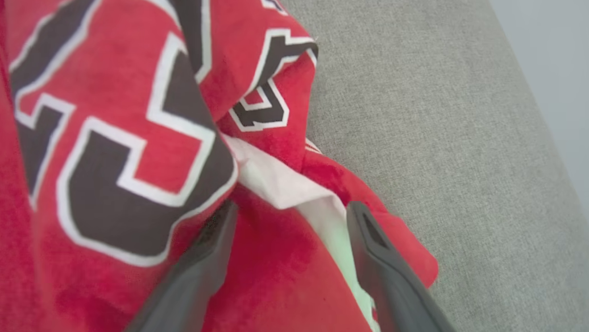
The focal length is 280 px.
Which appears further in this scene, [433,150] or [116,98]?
[433,150]

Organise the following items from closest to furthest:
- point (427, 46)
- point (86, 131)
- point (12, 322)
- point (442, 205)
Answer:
point (86, 131)
point (12, 322)
point (442, 205)
point (427, 46)

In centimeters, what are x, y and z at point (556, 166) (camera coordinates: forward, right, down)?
(22.0, 20.4, 0.0)

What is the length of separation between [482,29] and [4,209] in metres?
0.326

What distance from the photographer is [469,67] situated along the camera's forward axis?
0.700ft

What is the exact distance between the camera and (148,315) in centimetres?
6.1

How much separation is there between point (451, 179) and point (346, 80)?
3.58 inches

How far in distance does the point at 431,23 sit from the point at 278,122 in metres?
0.173

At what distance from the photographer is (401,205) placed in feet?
0.544

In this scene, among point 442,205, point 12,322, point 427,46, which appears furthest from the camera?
point 427,46

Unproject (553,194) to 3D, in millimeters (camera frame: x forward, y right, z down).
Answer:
(210, 193, 21)

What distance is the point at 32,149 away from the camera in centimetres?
6.4

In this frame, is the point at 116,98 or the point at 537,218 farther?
the point at 537,218

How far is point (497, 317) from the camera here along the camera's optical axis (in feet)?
0.546

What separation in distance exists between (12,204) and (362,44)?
201 mm

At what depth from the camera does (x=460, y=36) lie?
8.69 inches

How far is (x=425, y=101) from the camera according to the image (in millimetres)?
190

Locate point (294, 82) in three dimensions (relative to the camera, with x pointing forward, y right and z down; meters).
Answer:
(0.115, 0.000, -0.034)

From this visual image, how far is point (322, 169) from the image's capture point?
12.7 centimetres

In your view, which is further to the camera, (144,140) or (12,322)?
(12,322)

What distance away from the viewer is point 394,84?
0.612ft

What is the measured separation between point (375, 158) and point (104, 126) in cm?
14.1
